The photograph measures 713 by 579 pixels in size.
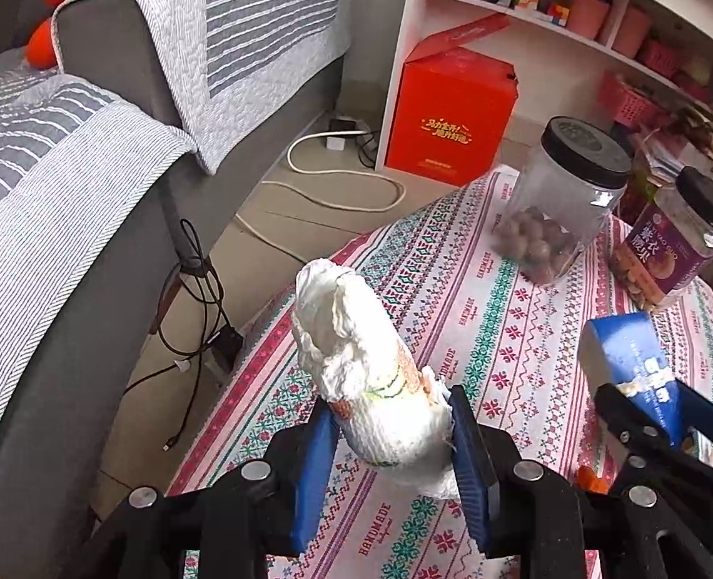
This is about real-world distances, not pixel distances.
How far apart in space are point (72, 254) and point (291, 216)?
20.96 inches

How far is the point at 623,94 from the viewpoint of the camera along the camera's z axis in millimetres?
759

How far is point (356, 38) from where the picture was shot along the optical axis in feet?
3.162

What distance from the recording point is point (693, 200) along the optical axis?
26.9cm

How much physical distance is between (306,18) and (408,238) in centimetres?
55.9

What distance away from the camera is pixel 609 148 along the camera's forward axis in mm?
283

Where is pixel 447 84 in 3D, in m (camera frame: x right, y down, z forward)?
(0.187, -0.445, 0.732)

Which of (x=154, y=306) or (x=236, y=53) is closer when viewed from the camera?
(x=236, y=53)

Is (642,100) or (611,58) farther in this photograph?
(611,58)

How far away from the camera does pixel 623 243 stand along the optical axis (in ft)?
1.237

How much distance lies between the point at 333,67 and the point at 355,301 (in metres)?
1.041

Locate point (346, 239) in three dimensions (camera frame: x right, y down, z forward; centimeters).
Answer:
(-2.0, -10.0, 77.3)

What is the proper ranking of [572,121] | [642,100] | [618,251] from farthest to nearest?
[642,100], [618,251], [572,121]

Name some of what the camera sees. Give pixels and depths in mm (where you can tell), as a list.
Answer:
- red-green patterned cloth (438,566): 206 mm
- coloured print band (406,374)

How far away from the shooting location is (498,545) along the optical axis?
5.7cm

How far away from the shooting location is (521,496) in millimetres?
65

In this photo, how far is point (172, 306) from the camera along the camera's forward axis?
628 mm

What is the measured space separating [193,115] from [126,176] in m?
0.177
